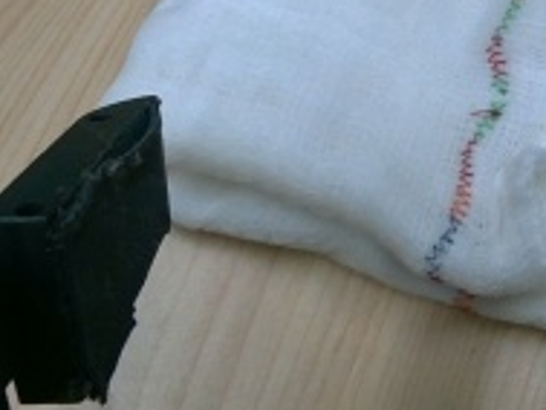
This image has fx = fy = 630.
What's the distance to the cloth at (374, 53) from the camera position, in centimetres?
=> Approximately 15.7 centimetres.
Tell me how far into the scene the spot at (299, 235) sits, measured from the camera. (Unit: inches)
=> 6.3 inches from the camera.
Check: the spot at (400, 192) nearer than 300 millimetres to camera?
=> Yes.
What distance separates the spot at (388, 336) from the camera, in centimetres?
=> It's 15.4 centimetres away.
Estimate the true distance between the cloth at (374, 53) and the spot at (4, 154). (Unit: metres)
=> I'd say 0.119 metres.
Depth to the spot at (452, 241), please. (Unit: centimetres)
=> 13.7 centimetres from the camera.
